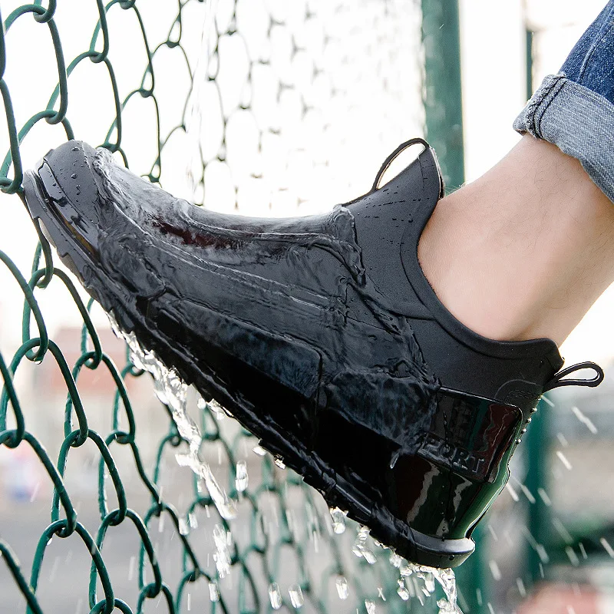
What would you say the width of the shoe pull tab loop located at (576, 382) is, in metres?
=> 0.011
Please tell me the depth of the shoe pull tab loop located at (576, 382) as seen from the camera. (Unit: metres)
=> 0.556
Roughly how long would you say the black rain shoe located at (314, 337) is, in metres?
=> 0.282
